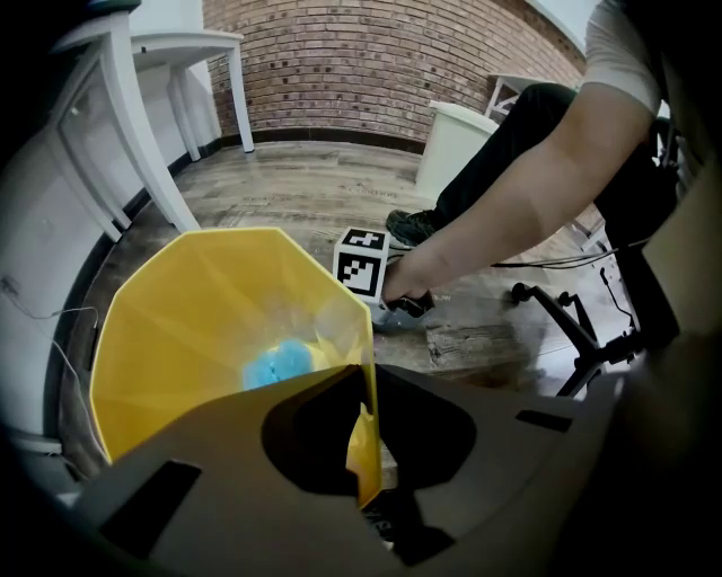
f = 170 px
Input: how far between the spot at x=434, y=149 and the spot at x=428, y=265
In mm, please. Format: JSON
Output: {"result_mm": 688}
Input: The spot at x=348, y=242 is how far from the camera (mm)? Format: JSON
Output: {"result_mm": 203}
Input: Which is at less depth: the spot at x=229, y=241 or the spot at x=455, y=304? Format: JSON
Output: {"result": "spot at x=229, y=241"}
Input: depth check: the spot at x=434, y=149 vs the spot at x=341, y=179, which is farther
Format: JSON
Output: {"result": "spot at x=341, y=179"}
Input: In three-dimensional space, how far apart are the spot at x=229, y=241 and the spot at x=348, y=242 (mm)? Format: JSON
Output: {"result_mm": 127}
